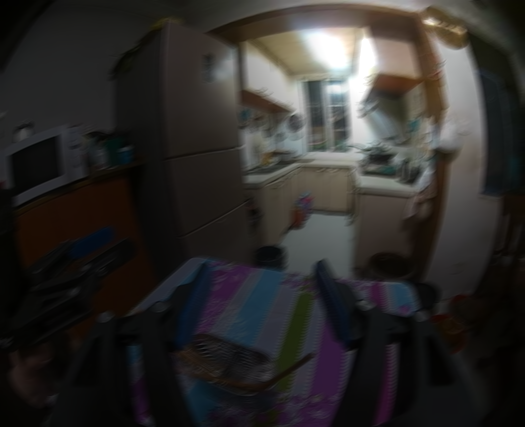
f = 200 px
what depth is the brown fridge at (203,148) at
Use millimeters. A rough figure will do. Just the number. 896
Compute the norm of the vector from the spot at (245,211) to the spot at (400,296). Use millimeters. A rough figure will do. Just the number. 1026
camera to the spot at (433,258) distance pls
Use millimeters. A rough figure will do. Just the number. 1001
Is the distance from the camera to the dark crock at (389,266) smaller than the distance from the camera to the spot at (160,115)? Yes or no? no
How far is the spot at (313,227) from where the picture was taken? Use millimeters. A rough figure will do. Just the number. 2612
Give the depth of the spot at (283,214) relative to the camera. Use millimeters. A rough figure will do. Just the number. 2276
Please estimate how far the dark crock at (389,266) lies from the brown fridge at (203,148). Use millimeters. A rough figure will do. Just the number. 1529
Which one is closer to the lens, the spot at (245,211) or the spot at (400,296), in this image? spot at (400,296)
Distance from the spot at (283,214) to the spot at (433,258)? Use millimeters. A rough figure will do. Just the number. 1626
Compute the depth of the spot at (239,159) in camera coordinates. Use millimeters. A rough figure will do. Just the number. 1175
